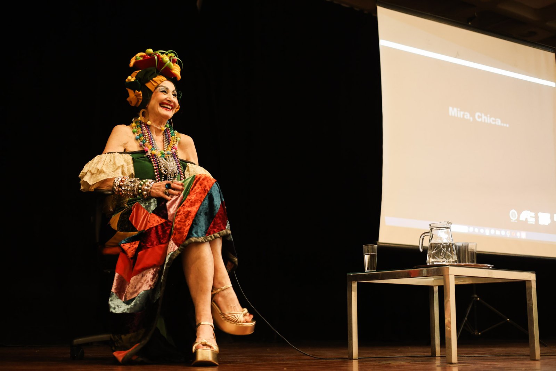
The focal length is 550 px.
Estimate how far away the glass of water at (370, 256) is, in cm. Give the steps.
Edge pixels: (369, 244), (369, 271)
Physical span: about 10.6 cm
Span in pixels = 271 - 244 = 27 px
Depth = focal length * physical span / span in pixels = 550 * 10.6 / 27 = 215.9 cm
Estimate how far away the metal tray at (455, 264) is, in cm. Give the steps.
Edge pixels: (416, 265), (494, 265)
Physical span: about 27.6 cm
Span in pixels = 494 - 416 = 78 px
Depth = focal length * physical span / span in pixels = 550 * 27.6 / 78 = 194.6 cm
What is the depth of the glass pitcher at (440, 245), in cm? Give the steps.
Edge pixels: (438, 222), (438, 264)
Physical span: about 15.3 cm
Span in pixels = 264 - 222 = 42 px
Depth = focal length * physical span / span in pixels = 550 * 15.3 / 42 = 200.4 cm
